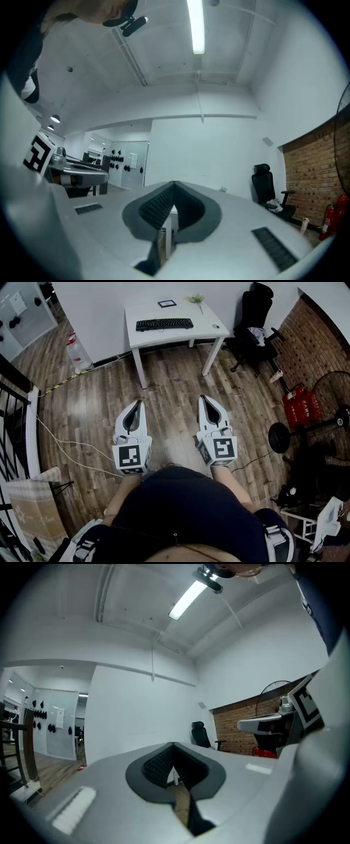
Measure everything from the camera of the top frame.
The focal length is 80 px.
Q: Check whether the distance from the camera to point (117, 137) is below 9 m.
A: Yes.
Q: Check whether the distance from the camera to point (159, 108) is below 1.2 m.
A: No.
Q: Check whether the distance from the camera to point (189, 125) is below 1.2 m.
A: No.
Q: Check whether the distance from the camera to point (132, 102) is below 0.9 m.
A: No.
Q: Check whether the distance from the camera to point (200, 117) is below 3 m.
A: Yes.
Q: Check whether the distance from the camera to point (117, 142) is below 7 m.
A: Yes.
